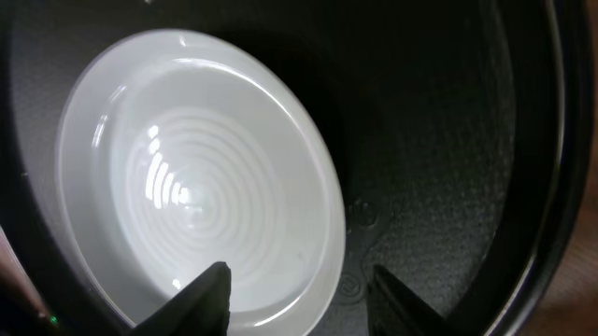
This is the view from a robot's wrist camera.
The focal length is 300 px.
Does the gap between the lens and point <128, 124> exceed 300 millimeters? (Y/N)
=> N
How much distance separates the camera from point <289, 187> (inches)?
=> Around 6 inches
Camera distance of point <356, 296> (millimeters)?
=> Around 159 millimeters
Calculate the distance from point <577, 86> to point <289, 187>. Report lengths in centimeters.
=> Around 12 centimeters
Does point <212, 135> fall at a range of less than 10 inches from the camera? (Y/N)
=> Y
